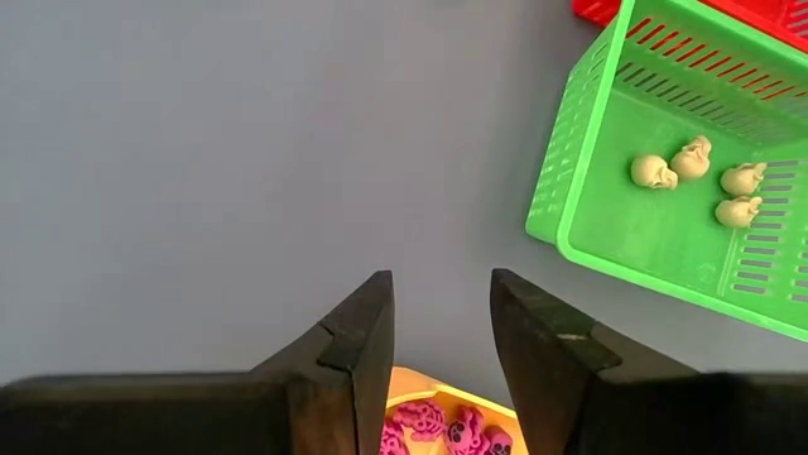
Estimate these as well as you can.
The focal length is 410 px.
Robot, how far up or down in your own frame do you need to shift to line up with the cream skull located at (652, 176)? In cm, please. Number only. Count up as positive. +0.9
How much up or down, in gripper terms, separates the jaws' aim from the green basket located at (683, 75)? In cm, please. Number only. Count up as positive. +5.6
Looking at the image, does the green basket sit to the right of the end effector? Yes.
Do I correct left or right to get aligned with the cream skull located at (652, 176)? right
